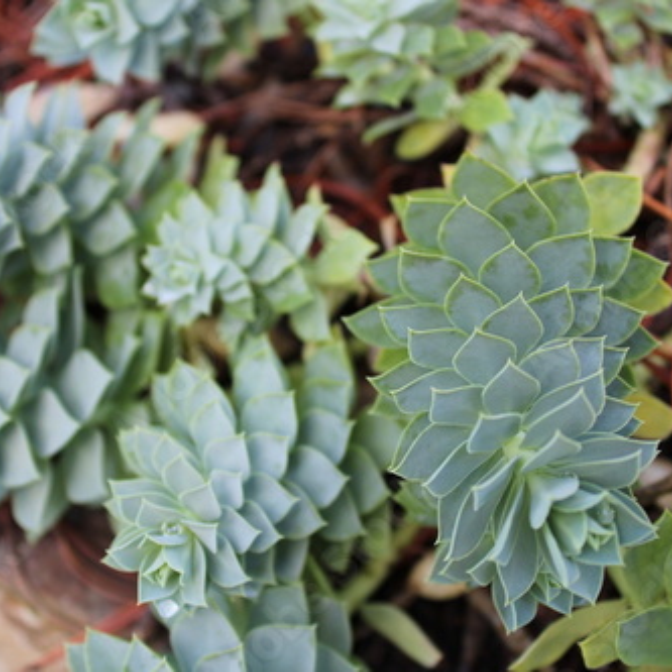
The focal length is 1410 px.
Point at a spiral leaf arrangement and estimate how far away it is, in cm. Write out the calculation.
Pixel: (515, 380)
Edge pixels: (491, 166), (531, 618)
Apparent span = √((531 - 491)² + (618 - 166)²) = 454 px
Actual span ≈ 12.5 cm
Distance = focal length × actual span / apparent span = 1410 × 12.5 / 454 = 38.8 cm
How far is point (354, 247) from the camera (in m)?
0.468
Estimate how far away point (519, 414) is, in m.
0.380
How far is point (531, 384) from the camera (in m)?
0.376
